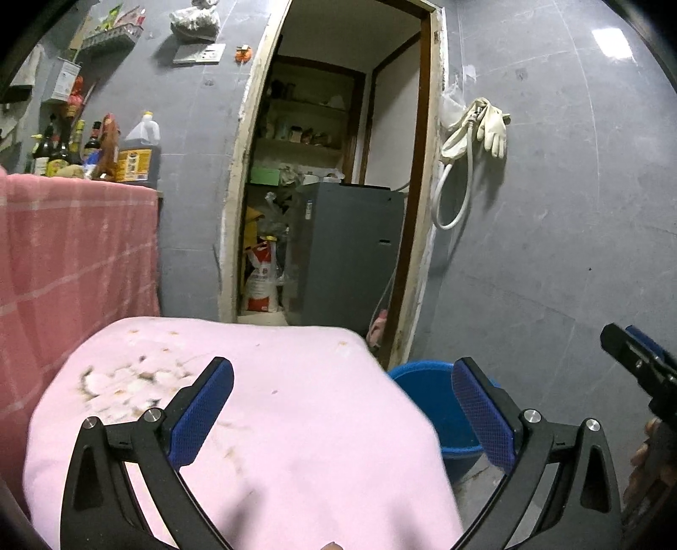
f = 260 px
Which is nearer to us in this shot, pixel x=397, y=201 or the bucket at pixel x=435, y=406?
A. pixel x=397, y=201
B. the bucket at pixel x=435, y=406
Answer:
B. the bucket at pixel x=435, y=406
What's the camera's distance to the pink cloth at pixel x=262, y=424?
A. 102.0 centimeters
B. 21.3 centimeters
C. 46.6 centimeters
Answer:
B. 21.3 centimeters
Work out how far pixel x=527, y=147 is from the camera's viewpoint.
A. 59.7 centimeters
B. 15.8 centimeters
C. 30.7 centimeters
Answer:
A. 59.7 centimeters
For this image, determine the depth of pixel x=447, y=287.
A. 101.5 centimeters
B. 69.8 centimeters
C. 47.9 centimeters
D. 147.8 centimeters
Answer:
A. 101.5 centimeters
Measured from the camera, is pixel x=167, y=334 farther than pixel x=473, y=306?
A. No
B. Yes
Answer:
A. No
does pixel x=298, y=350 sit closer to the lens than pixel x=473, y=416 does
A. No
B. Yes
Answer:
A. No
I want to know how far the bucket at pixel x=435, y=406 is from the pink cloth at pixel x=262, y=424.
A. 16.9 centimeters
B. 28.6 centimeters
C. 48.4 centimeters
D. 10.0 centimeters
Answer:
C. 48.4 centimeters
